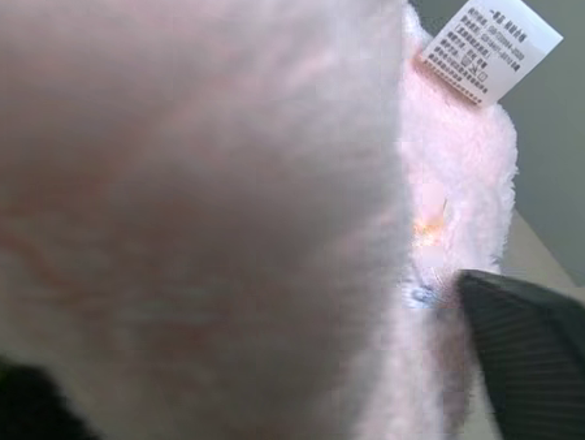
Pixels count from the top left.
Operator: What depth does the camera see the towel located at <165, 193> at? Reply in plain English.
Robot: The camera is 0.052 m from the towel located at <165, 193>.
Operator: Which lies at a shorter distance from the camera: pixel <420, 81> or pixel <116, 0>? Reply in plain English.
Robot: Pixel <116, 0> is closer to the camera.
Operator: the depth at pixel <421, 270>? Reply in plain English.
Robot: Estimated at 0.101 m.
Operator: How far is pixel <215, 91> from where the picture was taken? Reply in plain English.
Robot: Approximately 0.052 m.
